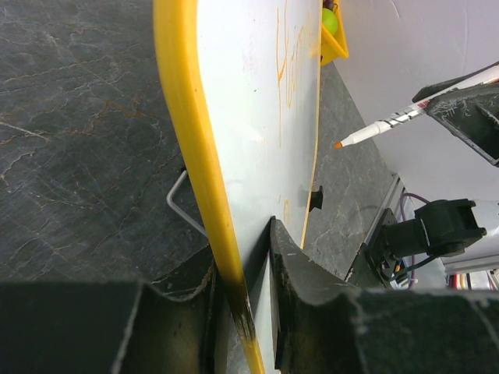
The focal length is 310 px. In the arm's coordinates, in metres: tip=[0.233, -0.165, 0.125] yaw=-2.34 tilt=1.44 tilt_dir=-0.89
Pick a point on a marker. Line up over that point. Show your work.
Marker: pixel (399, 118)
Spot straight below the gripper: (249, 227)
Offset right in the image ~ 0.102 m
Offset up in the image ~ 0.099 m
Image right, in the arm's axes = (cos(yaw), sin(yaw)) = (cos(-2.34), sin(-2.34)) = (-0.696, -0.718)
Image up, in the arm's axes = (-sin(yaw), cos(yaw)) = (0.718, -0.696)
Move = offset right * image right + offset up * image up = 0.102 * (-0.696, -0.718) + 0.099 * (0.718, -0.696) = (0.000, -0.142) m
Goal = tip + move = (0.233, -0.165) + (0.000, -0.142) = (0.233, -0.307) m
Distance to move = sqrt(0.000**2 + (-0.142)**2) = 0.142 m
Lined up already (within 0.02 m)? 0.142 >= 0.02, so no
